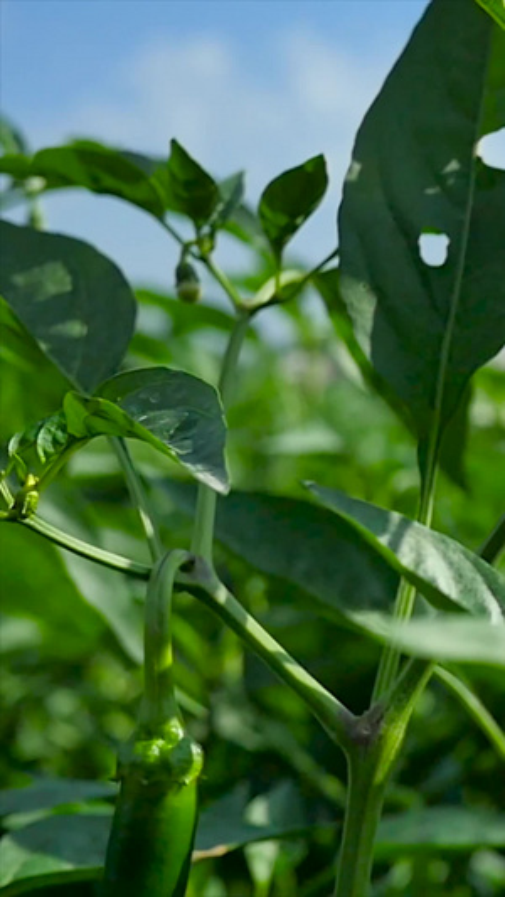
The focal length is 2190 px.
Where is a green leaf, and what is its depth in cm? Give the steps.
Location: (300, 549)
Edge pixels: (170, 483), (393, 596)
Size in pixels = sqrt((393 - 170)^2 + (596 - 483)^2) = 250 px
True size ≈ 5.3 cm
Distance = focal length * true size / size in pixels = 2190 * 5.3 / 250 = 46.4 cm
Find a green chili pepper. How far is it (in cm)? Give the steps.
Location: (154, 820)
Edge pixels: (140, 896), (169, 739)
Size in pixels = sqrt((169 - 140)^2 + (896 - 739)^2) = 160 px
True size ≈ 2.6 cm
Distance = focal length * true size / size in pixels = 2190 * 2.6 / 160 = 35.6 cm
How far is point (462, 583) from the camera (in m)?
0.34
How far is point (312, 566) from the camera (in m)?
0.46
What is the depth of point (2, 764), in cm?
60.0
